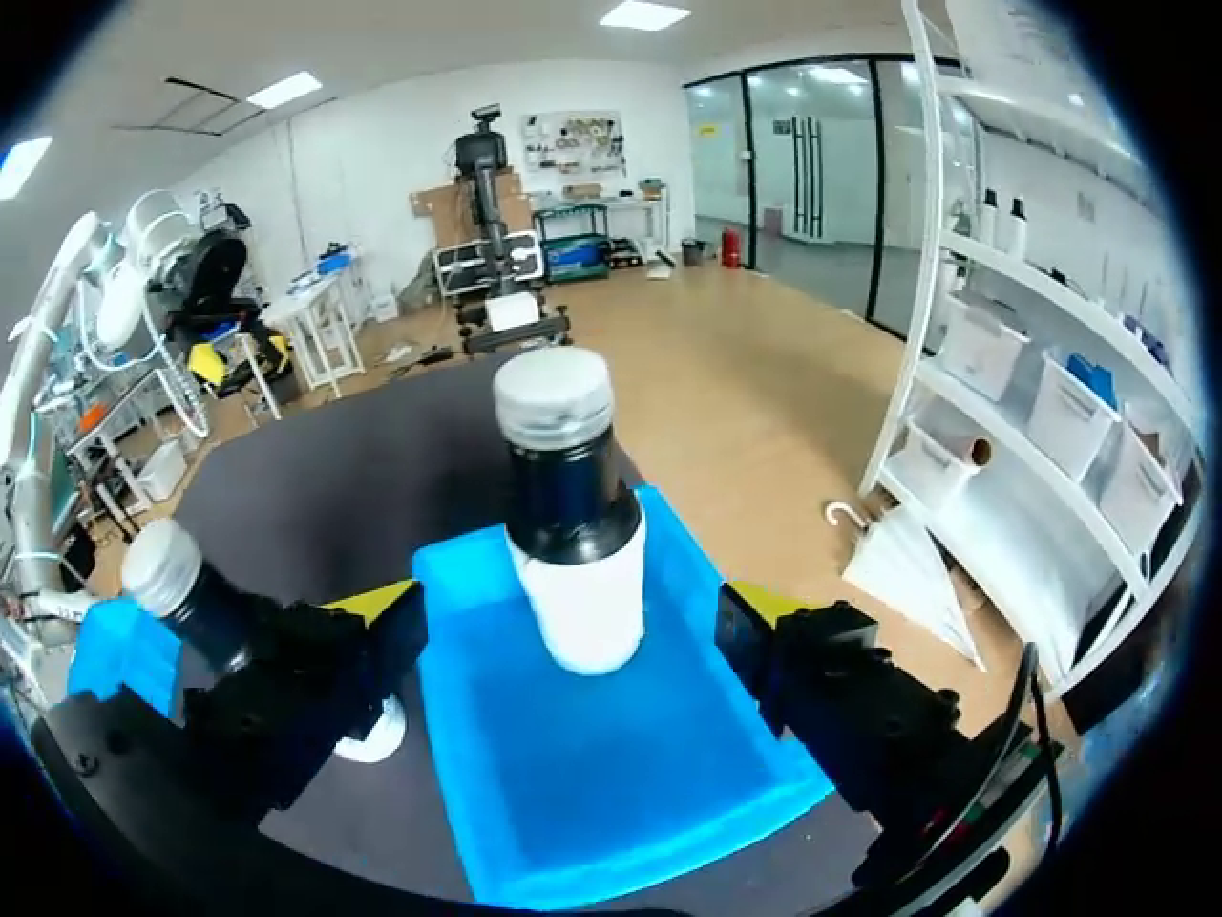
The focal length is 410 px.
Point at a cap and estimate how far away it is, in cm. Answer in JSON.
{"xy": [554, 396], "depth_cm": 12.4}
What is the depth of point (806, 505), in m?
1.322
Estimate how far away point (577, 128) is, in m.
3.274
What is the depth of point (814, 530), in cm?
123.0
